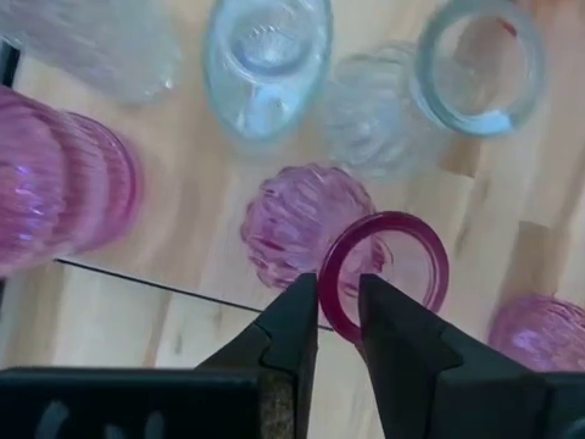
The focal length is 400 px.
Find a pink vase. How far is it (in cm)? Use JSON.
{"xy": [29, 188], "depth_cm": 11.3}
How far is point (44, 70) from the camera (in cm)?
18.8
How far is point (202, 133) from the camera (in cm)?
20.2
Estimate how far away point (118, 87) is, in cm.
16.8
